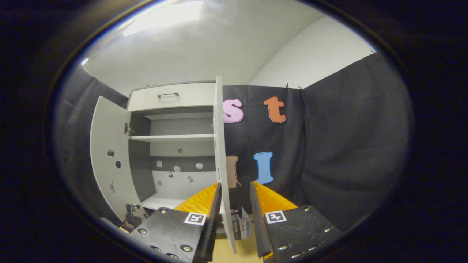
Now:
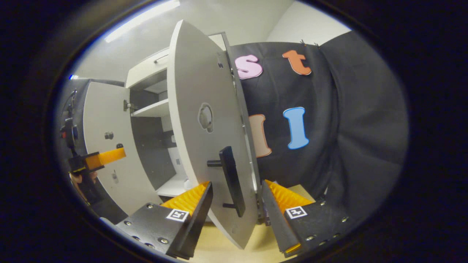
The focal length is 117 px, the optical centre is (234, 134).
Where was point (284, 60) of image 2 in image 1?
[264, 107]
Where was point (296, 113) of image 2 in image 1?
[264, 156]
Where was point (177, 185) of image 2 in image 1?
[157, 201]
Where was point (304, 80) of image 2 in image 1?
[277, 126]
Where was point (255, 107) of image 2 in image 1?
[231, 150]
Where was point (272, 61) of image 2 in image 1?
[253, 108]
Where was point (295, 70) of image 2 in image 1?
[271, 118]
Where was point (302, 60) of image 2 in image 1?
[280, 107]
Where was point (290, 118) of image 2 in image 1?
[259, 160]
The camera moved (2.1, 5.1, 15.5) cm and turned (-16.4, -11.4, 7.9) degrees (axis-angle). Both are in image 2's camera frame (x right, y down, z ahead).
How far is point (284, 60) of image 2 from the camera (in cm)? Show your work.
Same point in image 1: (264, 107)
Lens distortion: too large to triangulate
Depth: about 64.0 cm
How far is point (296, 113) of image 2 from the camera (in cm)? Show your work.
Same point in image 1: (264, 156)
Lens distortion: too large to triangulate
Depth: about 63.2 cm
